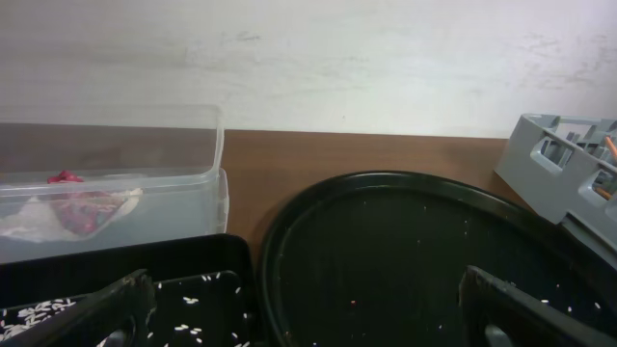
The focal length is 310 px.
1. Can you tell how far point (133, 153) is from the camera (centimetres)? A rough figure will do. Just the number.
49
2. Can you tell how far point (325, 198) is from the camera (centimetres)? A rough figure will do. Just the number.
41
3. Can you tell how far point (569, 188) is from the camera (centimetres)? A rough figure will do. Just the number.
40
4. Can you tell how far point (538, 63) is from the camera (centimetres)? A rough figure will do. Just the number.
60
